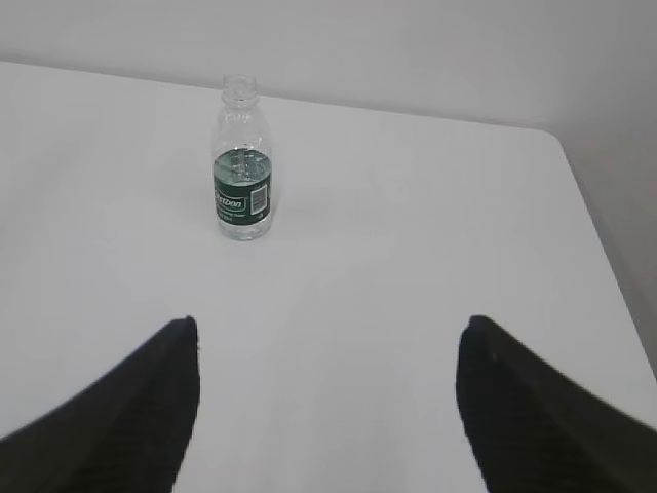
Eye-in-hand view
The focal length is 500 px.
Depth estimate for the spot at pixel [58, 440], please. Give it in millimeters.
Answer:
I'd estimate 73 millimeters.
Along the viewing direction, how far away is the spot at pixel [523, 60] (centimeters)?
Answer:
It's about 70.0 centimeters away.
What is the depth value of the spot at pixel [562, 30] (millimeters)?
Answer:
Maybe 663 millimeters.
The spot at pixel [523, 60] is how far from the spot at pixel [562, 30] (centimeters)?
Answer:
It comes to 5.8 centimeters.
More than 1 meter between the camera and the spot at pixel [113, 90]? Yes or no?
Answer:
No
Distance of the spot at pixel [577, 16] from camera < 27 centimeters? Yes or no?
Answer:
No
